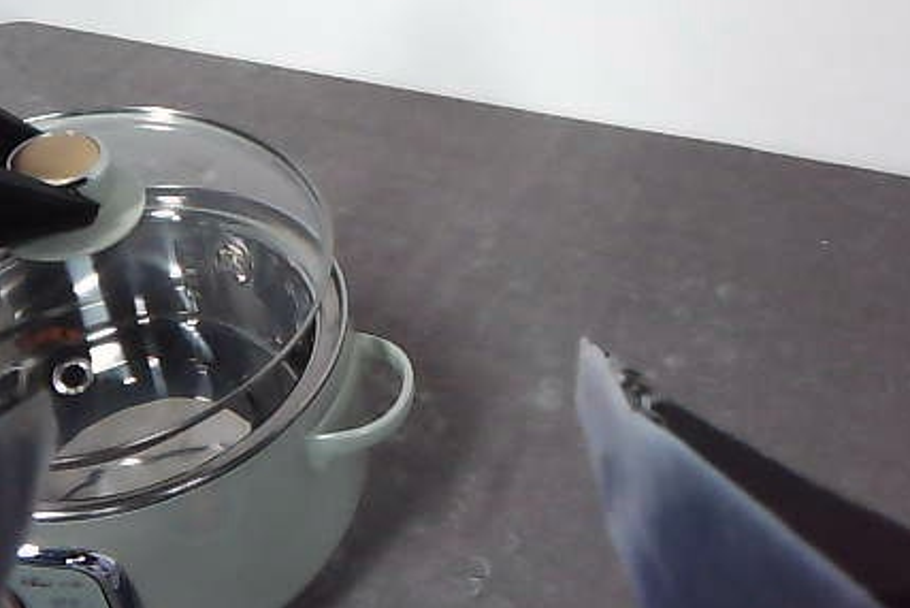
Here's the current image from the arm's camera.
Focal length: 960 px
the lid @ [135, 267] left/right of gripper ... left
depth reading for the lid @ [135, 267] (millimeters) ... 548
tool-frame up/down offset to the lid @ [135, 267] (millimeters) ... down 161
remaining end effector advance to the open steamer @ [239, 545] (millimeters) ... 219
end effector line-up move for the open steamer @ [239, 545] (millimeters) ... left 35, down 217
